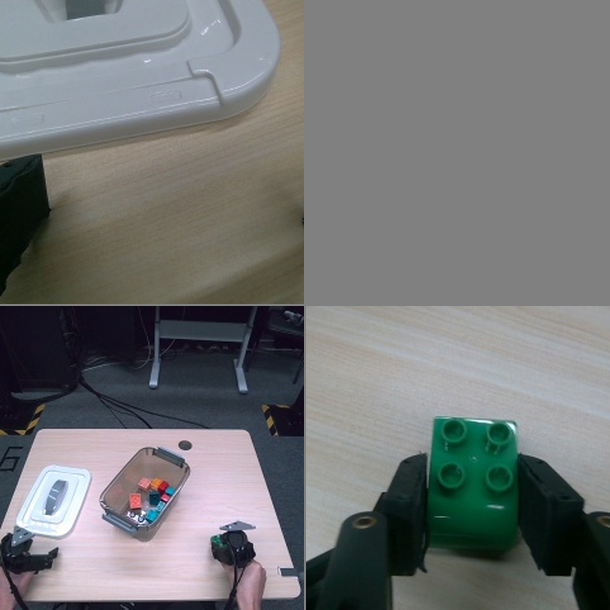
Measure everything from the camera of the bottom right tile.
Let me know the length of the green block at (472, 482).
4.9cm
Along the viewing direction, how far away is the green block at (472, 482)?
8.8cm
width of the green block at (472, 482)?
2.9cm
